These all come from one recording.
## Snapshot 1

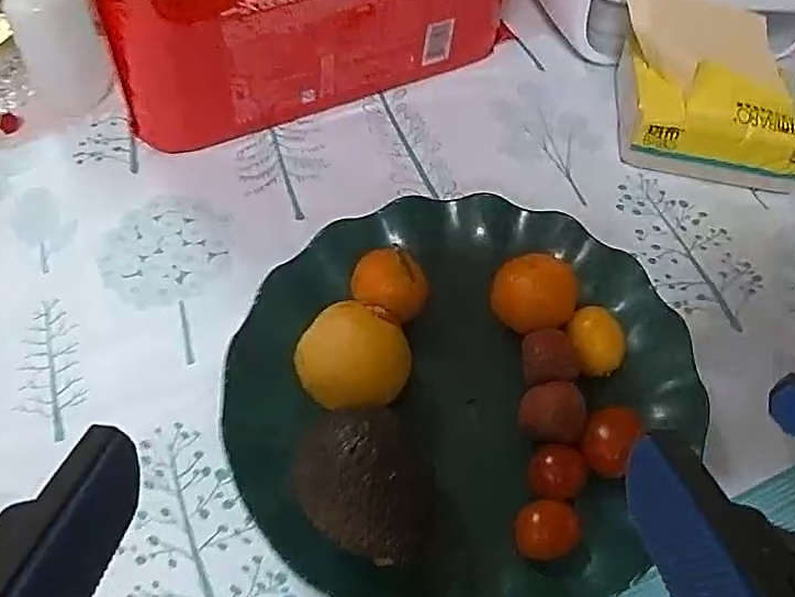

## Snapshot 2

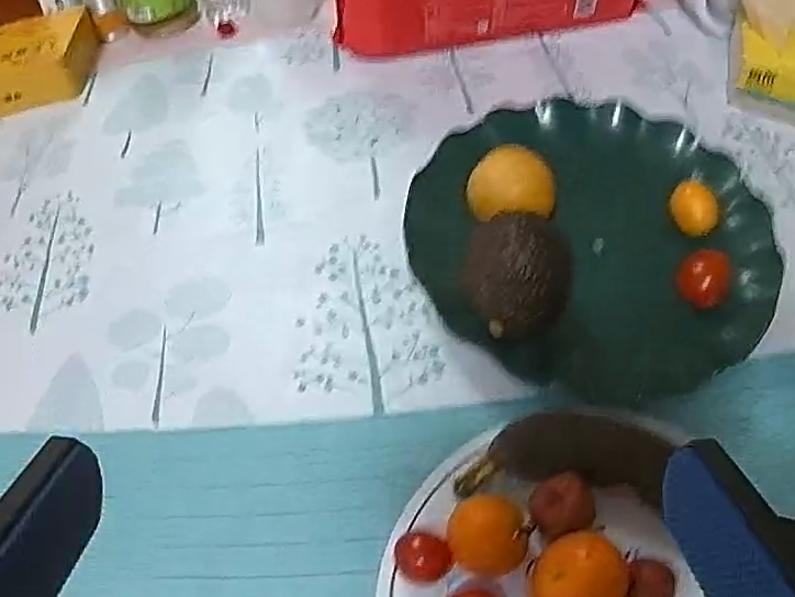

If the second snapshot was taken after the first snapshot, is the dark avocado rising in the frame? yes
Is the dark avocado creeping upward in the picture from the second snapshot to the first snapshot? no
